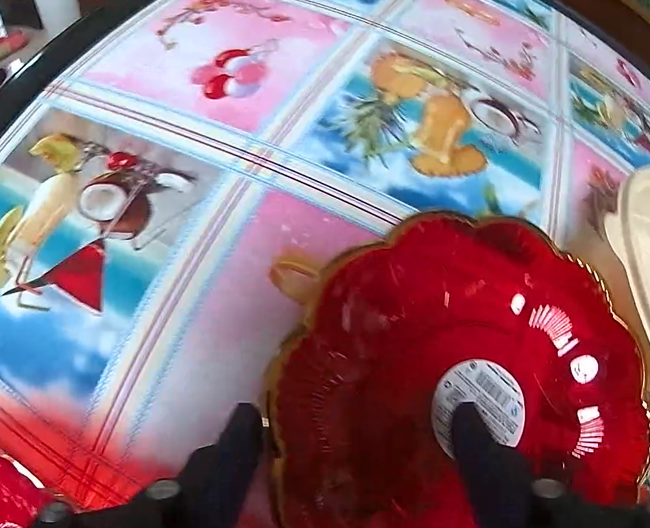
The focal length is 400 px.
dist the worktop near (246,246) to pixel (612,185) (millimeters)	240
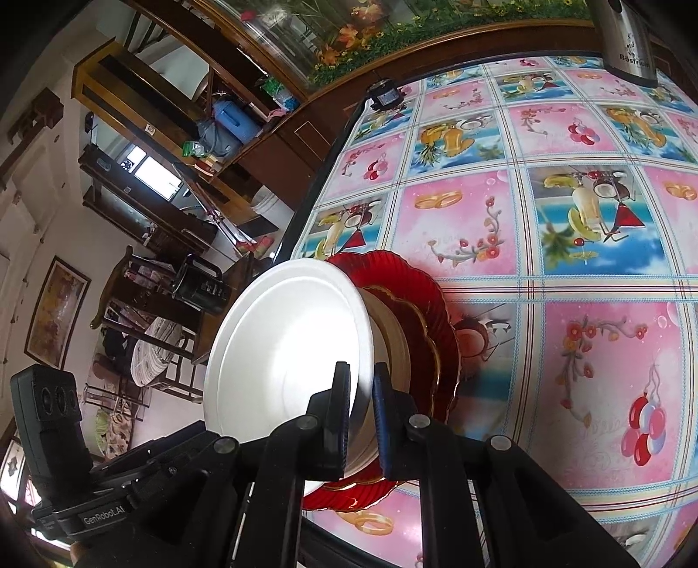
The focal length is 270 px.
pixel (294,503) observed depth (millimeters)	46
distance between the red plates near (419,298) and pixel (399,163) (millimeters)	237
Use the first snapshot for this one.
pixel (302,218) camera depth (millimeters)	166
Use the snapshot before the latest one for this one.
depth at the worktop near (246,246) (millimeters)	157
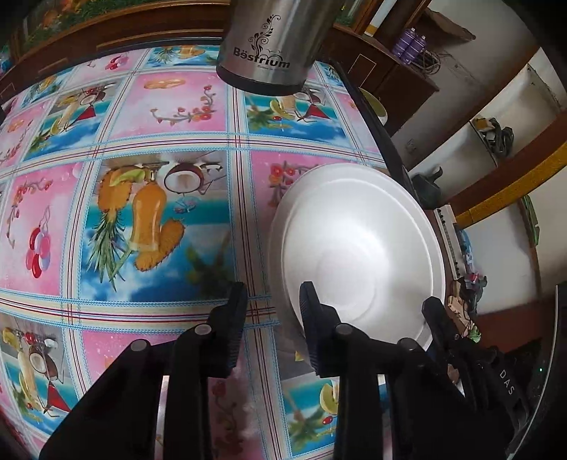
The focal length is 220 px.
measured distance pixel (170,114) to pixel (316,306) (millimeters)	220
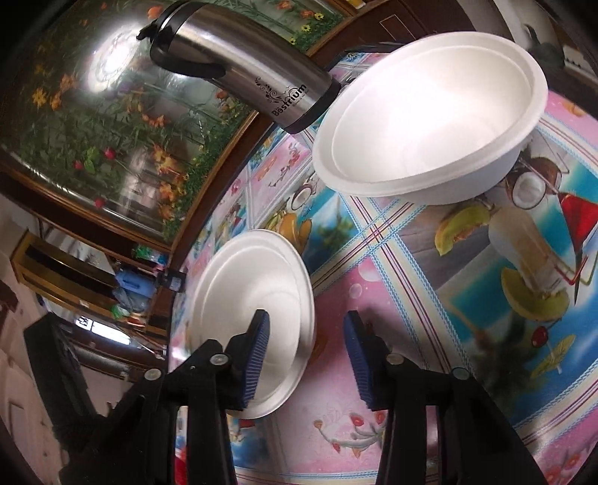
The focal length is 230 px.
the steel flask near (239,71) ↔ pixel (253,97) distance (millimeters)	50
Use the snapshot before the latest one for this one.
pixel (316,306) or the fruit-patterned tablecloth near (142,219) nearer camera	pixel (316,306)
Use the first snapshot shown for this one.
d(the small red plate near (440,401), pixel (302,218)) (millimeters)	92
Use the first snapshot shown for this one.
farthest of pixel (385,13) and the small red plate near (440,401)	pixel (385,13)
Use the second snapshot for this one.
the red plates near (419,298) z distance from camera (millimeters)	182
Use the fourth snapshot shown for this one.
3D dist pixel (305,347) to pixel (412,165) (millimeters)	136
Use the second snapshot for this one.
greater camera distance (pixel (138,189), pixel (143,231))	pixel (143,231)
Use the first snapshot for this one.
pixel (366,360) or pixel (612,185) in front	pixel (366,360)
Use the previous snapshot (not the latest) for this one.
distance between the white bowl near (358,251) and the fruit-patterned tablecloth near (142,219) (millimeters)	176
